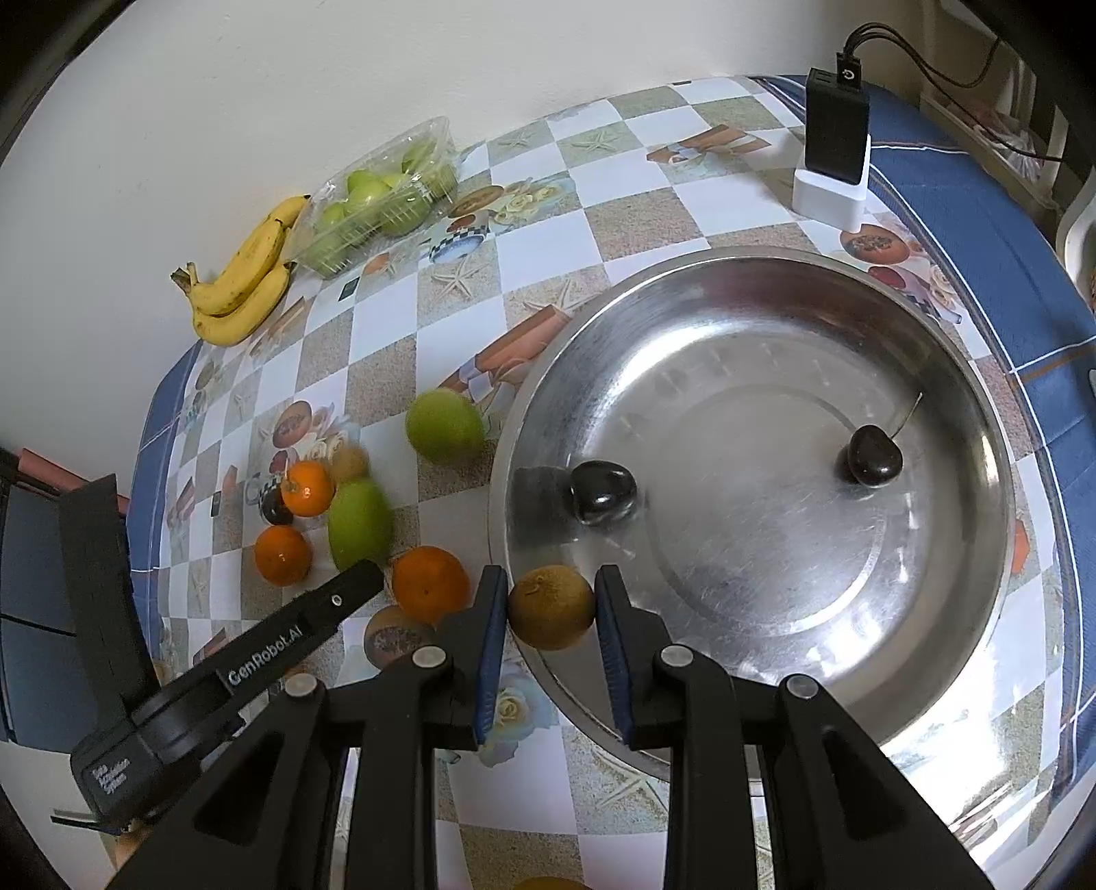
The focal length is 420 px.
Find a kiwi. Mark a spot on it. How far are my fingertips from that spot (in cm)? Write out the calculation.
Where the fingertips would meet: pixel (549, 586), depth ≈ 12.9 cm
Kiwi: pixel (549, 610), depth ≈ 10.8 cm
Forward = object depth - fingertip depth = 10.8 - 12.9 = -2.1 cm
Right of the fingertips ≈ 0.0 cm
Down from the fingertips ≈ 0.1 cm
Total distance = √(forward² + right² + down²) = √((-2.1)² + 0.0² + 0.1²) = 2.1 cm
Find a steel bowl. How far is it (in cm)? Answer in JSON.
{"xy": [725, 375], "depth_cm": 18.8}
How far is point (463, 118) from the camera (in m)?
0.317
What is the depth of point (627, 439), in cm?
19.7
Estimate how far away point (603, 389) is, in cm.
20.1
